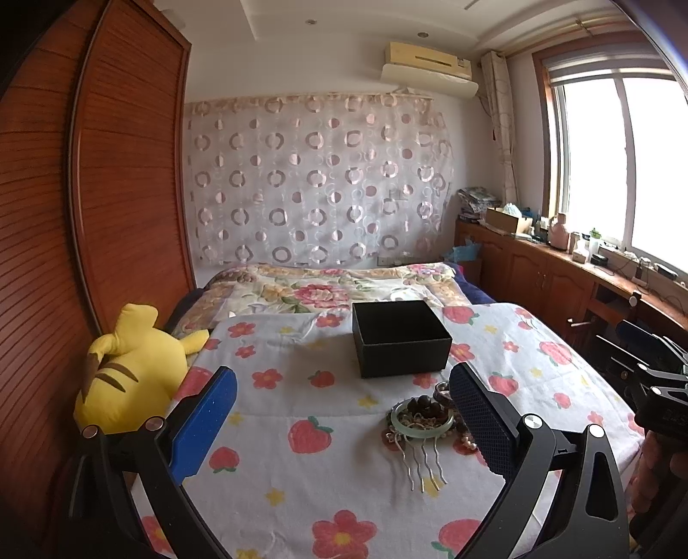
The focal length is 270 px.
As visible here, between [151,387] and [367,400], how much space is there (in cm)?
50.9

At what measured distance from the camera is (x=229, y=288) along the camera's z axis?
3.987ft

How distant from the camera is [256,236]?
2.10m

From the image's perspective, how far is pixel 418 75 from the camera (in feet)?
5.01

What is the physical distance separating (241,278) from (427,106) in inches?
81.00

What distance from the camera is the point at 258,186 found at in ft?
6.38

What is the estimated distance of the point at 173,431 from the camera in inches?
2.40

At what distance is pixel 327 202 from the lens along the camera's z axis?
6.804 feet

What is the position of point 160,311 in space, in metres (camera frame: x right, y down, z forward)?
(-0.767, 0.079, 0.913)

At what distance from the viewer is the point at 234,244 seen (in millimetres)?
2099

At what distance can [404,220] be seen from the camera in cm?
218.2

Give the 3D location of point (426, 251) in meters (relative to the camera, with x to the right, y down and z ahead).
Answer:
(0.746, -0.369, 2.291)

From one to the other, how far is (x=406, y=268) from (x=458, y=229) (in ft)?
3.44

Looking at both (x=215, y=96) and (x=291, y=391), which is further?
(x=215, y=96)

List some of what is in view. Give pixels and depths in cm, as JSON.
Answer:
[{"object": "yellow plush toy", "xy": [129, 370], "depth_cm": 44.6}]

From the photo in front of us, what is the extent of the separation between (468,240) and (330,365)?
2.08 metres

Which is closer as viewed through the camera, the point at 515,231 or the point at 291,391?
the point at 291,391

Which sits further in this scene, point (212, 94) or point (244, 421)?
point (212, 94)
